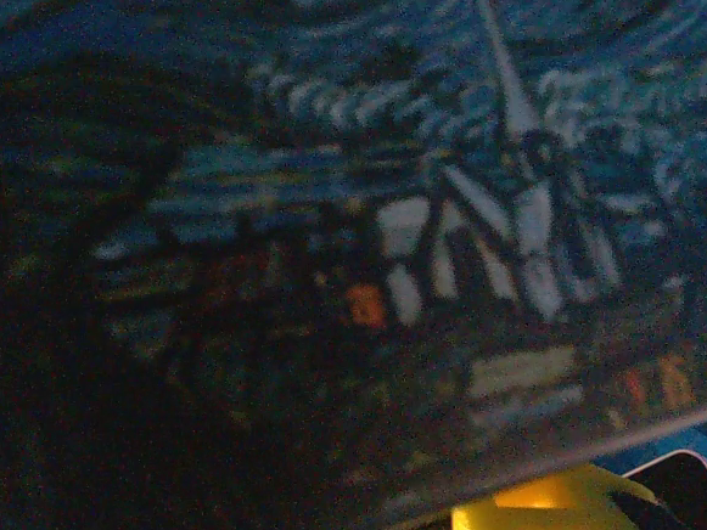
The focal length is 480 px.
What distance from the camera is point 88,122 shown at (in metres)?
0.063

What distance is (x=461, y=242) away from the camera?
66mm

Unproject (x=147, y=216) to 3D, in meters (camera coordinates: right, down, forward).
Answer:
(-0.027, -0.006, 0.061)

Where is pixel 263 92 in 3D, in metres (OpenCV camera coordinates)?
(-0.013, -0.025, 0.069)

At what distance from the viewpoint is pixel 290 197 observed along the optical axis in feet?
0.212

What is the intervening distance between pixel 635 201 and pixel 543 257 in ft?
0.060

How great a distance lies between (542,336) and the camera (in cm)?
6.3

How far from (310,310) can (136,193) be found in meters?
0.028

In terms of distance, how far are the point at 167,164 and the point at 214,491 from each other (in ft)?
0.136

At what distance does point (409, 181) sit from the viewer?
67mm

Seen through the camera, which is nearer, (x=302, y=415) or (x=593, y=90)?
(x=302, y=415)

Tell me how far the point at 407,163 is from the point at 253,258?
0.084 ft

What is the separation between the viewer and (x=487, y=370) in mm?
61

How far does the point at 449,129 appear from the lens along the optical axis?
0.231 feet

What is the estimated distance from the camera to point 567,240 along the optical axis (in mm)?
67

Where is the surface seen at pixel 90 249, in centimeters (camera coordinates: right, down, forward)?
(-3.3, -0.2, 5.8)

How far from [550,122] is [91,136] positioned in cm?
6.7

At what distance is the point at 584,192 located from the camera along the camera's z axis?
70 mm

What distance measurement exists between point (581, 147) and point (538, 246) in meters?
0.019
